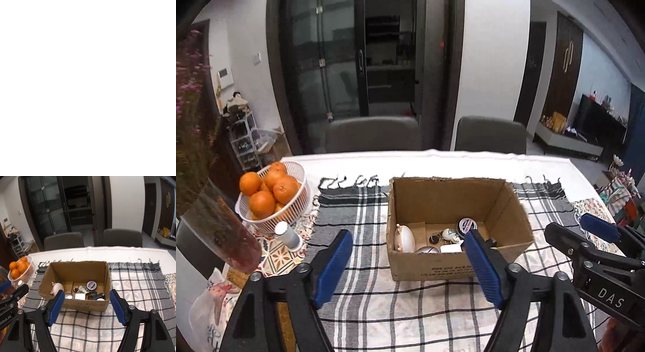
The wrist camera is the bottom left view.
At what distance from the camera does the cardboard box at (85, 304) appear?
22.6 centimetres
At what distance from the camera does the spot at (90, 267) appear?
32.5 centimetres
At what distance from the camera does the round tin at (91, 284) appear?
36.6 centimetres
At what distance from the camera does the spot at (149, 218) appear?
208.9 centimetres
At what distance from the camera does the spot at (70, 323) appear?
27.9 centimetres
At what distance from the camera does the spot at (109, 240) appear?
66.3 centimetres
